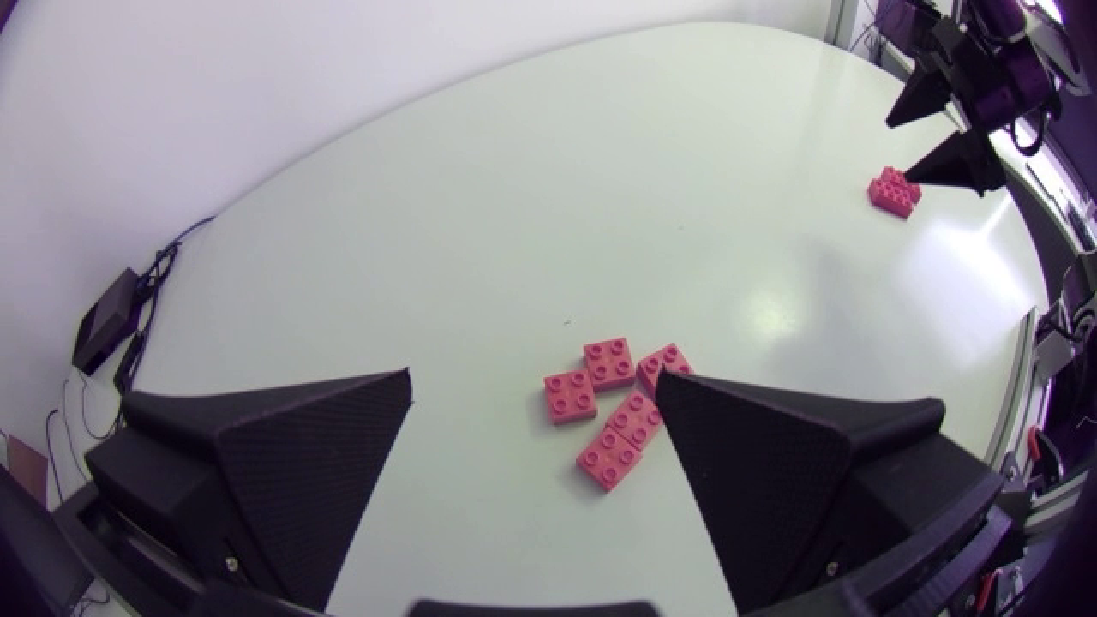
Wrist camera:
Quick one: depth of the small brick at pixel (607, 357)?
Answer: 267 mm
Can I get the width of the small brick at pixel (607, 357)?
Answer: 30 mm
